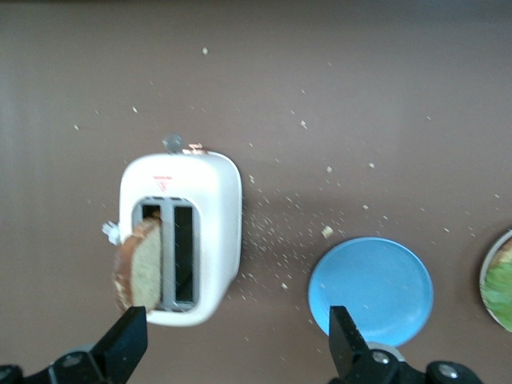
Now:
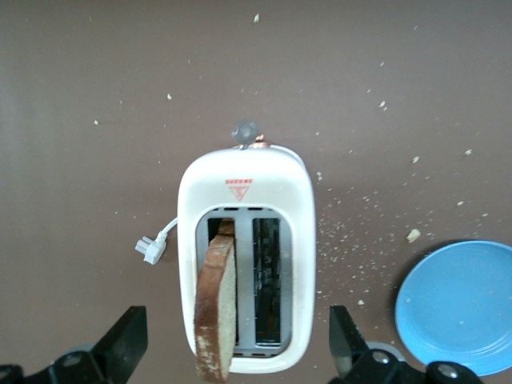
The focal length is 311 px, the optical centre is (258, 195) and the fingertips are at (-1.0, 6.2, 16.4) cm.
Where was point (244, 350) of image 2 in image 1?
[166, 306]
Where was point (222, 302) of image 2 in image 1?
[140, 262]
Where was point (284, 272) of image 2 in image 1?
[195, 247]
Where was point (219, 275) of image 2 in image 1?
[137, 242]
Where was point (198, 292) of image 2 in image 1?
[121, 252]
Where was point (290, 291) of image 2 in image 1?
[199, 262]
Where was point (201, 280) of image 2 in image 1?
[125, 245]
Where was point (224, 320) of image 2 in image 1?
[142, 277]
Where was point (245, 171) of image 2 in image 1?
[167, 170]
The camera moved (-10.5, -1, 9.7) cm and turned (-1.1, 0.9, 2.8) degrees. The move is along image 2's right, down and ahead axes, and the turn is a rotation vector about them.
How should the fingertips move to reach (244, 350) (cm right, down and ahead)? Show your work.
In image 1: (166, 306)
Lens distortion: small
Corrected for the turn = (166, 306) rotated by (1.1, -0.9, -2.8) degrees = (167, 304)
Shift in x = 167 - 244 = -77 px
Pixels from centre = 167 - 258 = -91 px
Depth = (focal length × move right - pixels from centre × move ahead) / shift = (311 × (-10.5) - (-91) × 9.7) / (-77) = (-3265.5 - (-882.7)) / (-77) = -2382.8 / (-77) = 30.9 cm
Right of the camera = (x - centre x) × depth / focal length = (244 - 258) × 30.9 / 311 = -1.4 cm
Down from the camera = (y - centre y) × depth / focal length = (350 - 195) × 30.9 / 311 = 15.4 cm
From the fingertips = (right, down, depth) - fingertips = (-1.4, 15.4, 30.9) - (-1.0, 6.2, 16.4) = (-0.4, 9.2, 14.5) cm
Would closing now pinch that exact spot? no
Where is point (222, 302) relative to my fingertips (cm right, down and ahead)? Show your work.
In image 1: (140, 262)
Lens distortion: small
Corrected for the turn = (140, 262) rotated by (1.1, -0.9, -2.8) degrees = (138, 262)
Shift in x = 138 - 222 = -84 px
Pixels from centre = 138 - 258 = -120 px
Depth = (focal length × move right - pixels from centre × move ahead) / shift = (311 × (-10.5) - (-120) × 9.7) / (-84) = (-3265.5 - (-1164)) / (-84) = -2101.5 / (-84) = 25.0 cm
Right of the camera = (x - centre x) × depth / focal length = (222 - 258) × 25.0 / 311 = -2.9 cm
Down from the camera = (y - centre y) × depth / focal length = (302 - 195) × 25.0 / 311 = 8.6 cm
From the fingertips = (right, down, depth) - fingertips = (-2.9, 8.6, 25.0) - (-1.0, 6.2, 16.4) = (-1.9, 2.4, 8.6) cm
Would closing now pinch that exact spot? no
